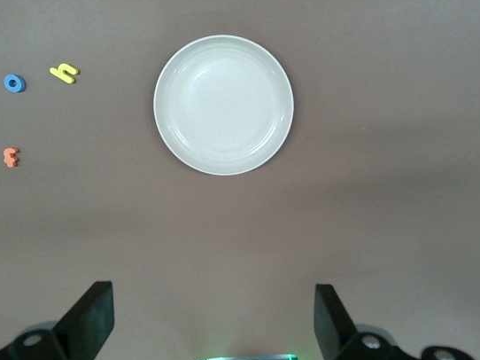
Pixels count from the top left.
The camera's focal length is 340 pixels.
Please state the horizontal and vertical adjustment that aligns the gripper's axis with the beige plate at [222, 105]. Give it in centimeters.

left 1.1 centimeters; up 10.9 centimeters

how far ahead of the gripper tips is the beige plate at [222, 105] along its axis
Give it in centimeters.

35.7 centimeters

